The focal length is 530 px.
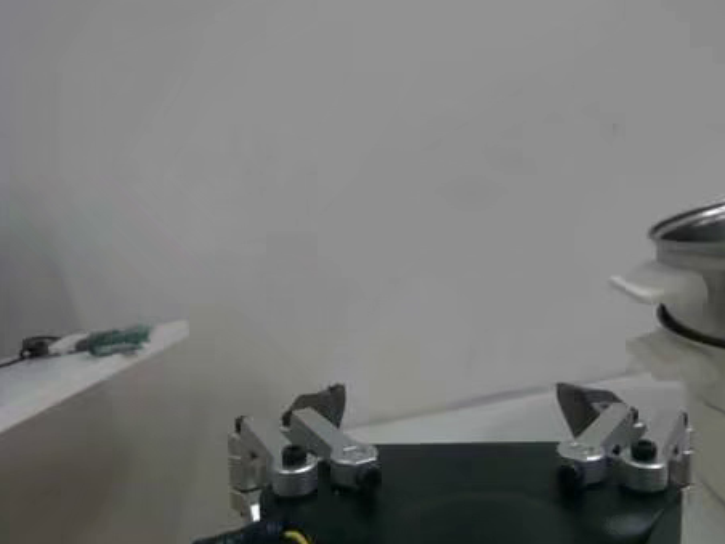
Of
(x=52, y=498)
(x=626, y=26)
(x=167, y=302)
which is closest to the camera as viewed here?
(x=626, y=26)

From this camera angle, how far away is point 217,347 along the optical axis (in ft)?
2.544

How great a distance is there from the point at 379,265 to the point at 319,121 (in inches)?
8.01

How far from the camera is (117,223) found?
770 millimetres

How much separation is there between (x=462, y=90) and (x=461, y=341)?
1.076 ft

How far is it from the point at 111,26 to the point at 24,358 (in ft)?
1.411

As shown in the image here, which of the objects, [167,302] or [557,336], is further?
[167,302]

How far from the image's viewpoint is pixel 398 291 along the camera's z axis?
71.4 centimetres

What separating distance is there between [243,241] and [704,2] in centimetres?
65.7

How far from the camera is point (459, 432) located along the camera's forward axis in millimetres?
640

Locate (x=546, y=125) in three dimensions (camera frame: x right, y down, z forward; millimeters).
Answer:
(232, -185, 643)

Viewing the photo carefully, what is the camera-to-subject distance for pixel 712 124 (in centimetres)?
60.4

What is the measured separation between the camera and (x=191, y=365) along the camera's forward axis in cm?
78.7

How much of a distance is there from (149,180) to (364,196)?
0.970 feet

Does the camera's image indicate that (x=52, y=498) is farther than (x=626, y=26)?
Yes

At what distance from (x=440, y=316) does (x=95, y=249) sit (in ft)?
1.612

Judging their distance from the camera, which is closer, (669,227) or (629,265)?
(669,227)

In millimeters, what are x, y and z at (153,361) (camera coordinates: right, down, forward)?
(-298, 129, 796)

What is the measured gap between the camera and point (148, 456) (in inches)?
32.45

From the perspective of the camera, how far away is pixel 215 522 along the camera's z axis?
0.822 meters

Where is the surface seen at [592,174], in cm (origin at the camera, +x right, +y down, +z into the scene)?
(29.4, -12.5, 64.2)

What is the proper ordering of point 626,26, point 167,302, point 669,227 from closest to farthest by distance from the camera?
point 669,227, point 626,26, point 167,302

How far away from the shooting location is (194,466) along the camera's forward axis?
81.4cm
